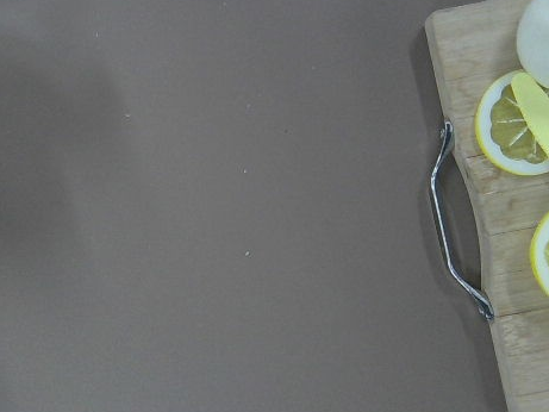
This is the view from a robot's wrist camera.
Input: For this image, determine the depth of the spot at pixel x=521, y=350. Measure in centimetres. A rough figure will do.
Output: Its depth is about 31 centimeters.
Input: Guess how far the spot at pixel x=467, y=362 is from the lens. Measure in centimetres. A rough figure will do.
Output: Maybe 33 centimeters.
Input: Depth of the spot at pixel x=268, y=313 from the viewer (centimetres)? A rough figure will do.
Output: Estimated at 33 centimeters.
